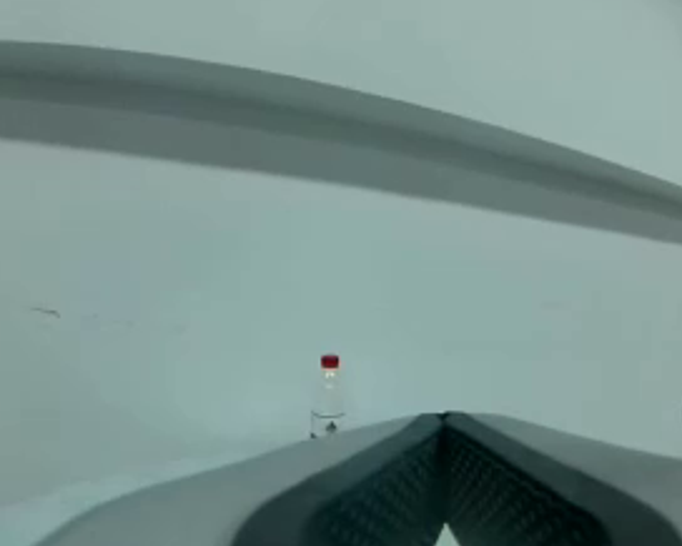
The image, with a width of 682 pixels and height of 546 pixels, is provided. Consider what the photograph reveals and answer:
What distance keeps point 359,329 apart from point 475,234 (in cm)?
38.1

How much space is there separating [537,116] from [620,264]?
626mm

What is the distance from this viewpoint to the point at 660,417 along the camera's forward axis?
1076 mm

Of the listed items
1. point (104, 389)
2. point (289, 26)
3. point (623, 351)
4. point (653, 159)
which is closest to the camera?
point (289, 26)

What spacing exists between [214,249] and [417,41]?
630mm

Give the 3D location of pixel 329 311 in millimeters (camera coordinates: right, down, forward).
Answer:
(-26, 86, 850)

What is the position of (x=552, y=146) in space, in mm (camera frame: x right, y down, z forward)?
(521, -317, 811)

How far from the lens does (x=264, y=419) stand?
82.0 centimetres

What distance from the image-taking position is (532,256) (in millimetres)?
957

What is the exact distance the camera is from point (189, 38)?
647 mm

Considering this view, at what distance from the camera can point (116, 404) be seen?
76.6 cm

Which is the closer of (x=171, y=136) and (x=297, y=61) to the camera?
(x=297, y=61)

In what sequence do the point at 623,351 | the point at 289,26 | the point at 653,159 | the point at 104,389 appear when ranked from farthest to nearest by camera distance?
the point at 623,351
the point at 653,159
the point at 104,389
the point at 289,26

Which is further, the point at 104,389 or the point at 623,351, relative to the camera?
the point at 623,351

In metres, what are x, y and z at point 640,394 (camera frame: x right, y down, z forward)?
(1.028, 0.463, 1.050)

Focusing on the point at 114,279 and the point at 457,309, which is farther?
the point at 457,309

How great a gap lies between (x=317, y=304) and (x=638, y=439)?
1239 mm

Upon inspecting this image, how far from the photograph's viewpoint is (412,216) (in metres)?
0.889

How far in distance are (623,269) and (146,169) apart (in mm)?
1385

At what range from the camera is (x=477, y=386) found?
3.014 ft

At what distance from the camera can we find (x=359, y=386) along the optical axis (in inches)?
33.87

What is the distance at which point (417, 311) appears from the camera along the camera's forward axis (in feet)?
2.915

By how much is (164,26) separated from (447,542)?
39.37 inches
